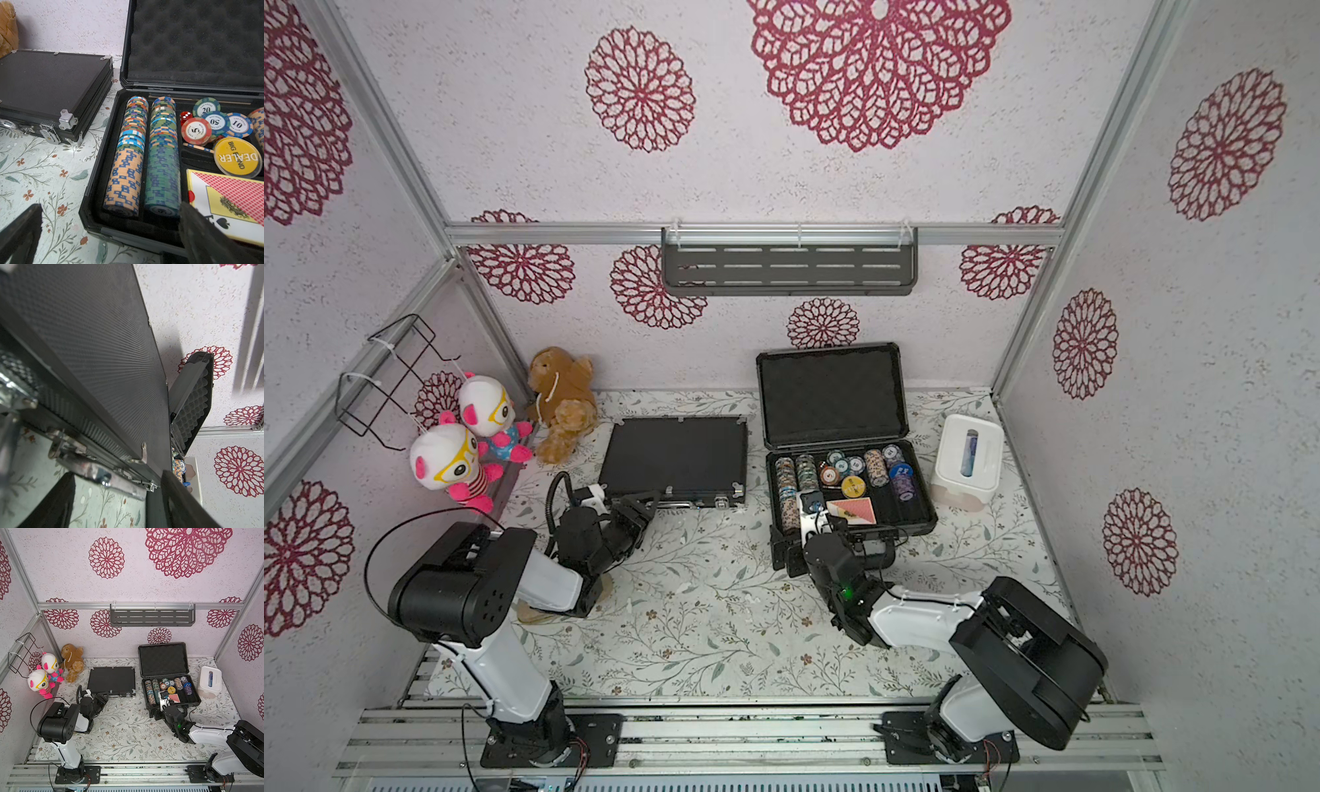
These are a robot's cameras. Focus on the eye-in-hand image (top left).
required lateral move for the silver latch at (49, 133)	Left
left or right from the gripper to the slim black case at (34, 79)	Left
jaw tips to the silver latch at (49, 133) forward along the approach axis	15.3cm
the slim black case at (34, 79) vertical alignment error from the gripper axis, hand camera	3.7cm up
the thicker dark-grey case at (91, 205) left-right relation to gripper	Left
